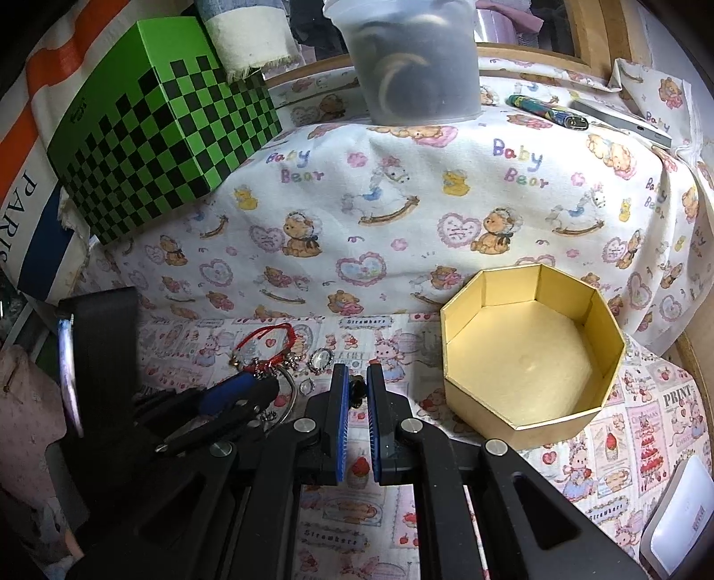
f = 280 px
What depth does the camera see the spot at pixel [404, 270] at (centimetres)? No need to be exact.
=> 19 centimetres
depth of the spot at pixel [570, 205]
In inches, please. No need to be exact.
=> 5 inches
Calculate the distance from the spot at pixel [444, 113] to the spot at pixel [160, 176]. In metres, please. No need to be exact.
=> 0.18 metres
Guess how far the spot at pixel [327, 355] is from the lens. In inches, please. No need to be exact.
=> 8 inches
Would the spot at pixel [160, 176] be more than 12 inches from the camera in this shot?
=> no
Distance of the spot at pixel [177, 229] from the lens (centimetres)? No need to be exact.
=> 19 centimetres
